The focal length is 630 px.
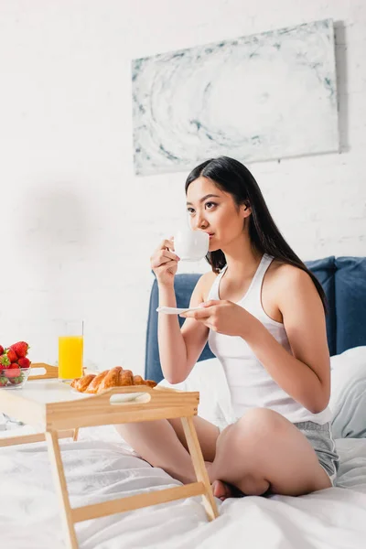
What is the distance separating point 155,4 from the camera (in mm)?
2893

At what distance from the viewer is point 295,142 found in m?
2.53

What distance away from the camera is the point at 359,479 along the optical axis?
1.47 m

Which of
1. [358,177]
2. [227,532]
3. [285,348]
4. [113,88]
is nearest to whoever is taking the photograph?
[227,532]

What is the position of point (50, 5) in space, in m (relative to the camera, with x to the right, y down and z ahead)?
(-0.66, -1.35, 3.14)

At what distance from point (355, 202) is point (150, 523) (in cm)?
169

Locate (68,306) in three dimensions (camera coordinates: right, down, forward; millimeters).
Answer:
(-558, 158, 3037)

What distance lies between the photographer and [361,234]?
2457mm

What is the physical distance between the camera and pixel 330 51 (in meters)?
2.46

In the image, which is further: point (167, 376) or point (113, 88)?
point (113, 88)

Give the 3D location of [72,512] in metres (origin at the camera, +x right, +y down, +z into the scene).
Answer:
(-0.19, 0.42, 1.10)

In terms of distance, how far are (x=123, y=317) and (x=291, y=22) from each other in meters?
1.48

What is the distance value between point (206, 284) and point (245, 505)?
30.6 inches

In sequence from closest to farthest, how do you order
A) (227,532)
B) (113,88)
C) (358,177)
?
(227,532), (358,177), (113,88)

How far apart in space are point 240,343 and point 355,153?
1208 mm

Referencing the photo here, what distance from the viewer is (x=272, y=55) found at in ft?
8.43

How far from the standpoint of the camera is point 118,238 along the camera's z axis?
2.94 metres

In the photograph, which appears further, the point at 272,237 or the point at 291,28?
the point at 291,28

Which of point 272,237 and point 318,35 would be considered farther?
point 318,35

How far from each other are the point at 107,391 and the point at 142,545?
0.94 feet

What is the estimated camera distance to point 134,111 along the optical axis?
2877 mm

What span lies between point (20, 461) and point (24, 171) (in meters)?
2.00

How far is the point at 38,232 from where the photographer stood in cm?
312
